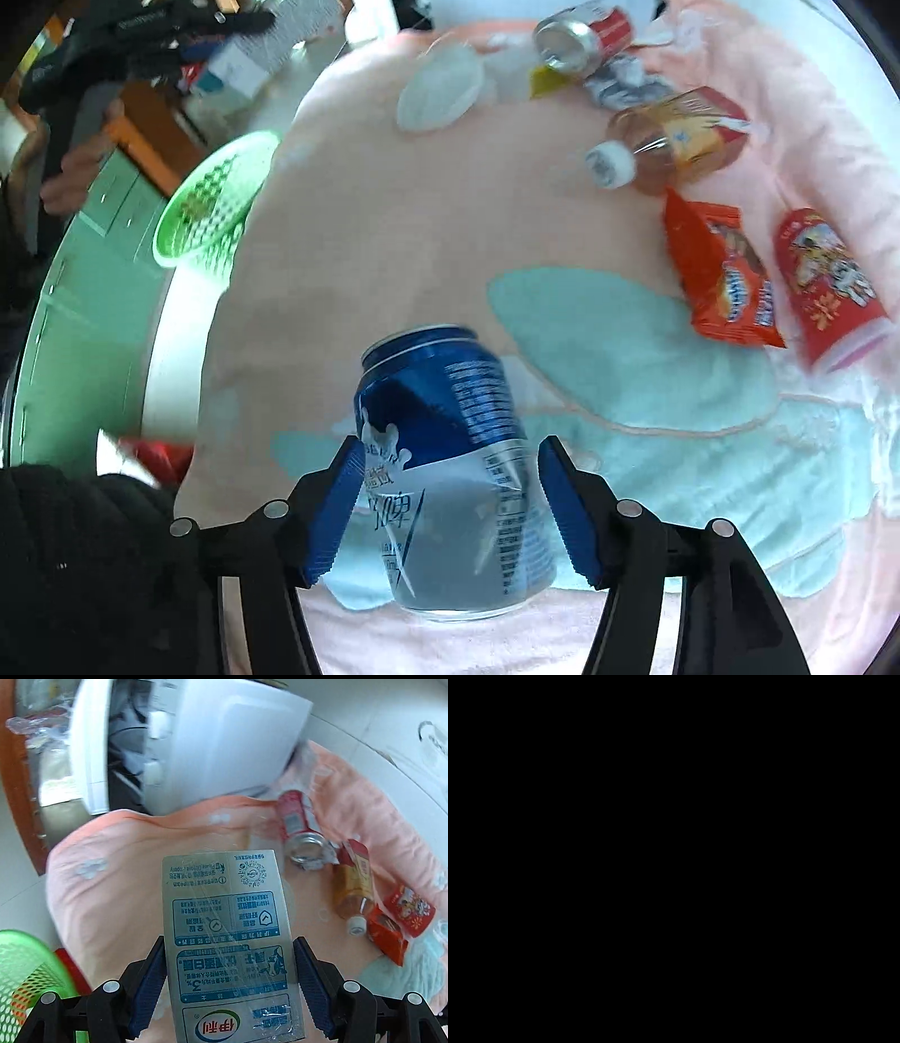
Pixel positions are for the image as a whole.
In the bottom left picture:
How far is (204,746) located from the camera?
312 mm

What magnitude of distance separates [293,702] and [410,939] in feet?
1.826

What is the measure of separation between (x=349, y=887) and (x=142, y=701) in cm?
46.6

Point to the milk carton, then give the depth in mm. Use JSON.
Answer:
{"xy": [228, 954], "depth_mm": 108}

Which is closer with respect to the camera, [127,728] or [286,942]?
[286,942]

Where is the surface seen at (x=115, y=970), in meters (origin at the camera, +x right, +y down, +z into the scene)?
(-0.127, 0.123, 0.228)

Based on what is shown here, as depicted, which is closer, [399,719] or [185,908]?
[185,908]

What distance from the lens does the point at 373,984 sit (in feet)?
0.957

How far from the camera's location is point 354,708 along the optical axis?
15.29 inches

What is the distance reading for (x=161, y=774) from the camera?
1.066 feet

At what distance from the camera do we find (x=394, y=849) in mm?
415

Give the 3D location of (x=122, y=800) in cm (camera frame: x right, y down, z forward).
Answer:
(-19.5, -11.9, 41.3)

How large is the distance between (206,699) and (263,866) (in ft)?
0.813

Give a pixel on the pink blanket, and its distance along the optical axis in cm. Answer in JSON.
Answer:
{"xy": [109, 894], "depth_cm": 28.6}

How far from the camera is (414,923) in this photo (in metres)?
0.348

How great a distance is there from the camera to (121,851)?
33.6cm

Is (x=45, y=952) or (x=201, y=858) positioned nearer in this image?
(x=201, y=858)

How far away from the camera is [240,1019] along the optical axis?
3.65 inches

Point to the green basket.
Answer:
(0, 999)

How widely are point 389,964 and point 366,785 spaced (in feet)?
1.262
